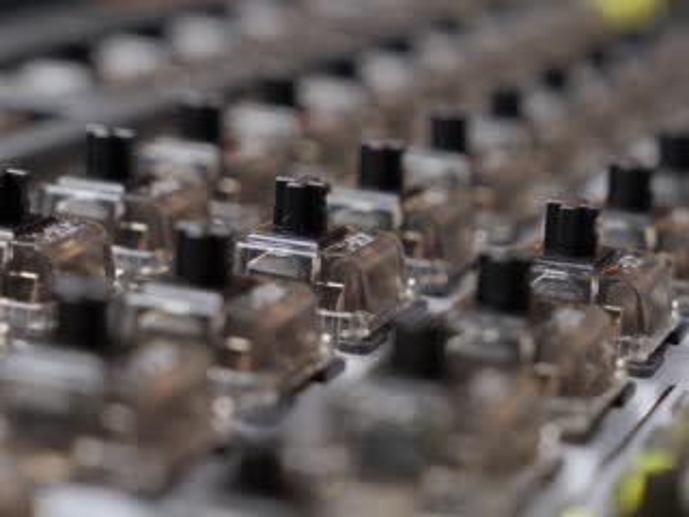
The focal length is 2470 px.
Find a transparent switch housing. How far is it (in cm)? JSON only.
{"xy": [233, 322], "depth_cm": 19.5}
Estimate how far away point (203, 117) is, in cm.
23.5
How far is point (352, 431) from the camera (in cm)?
18.3
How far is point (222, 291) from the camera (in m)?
0.196
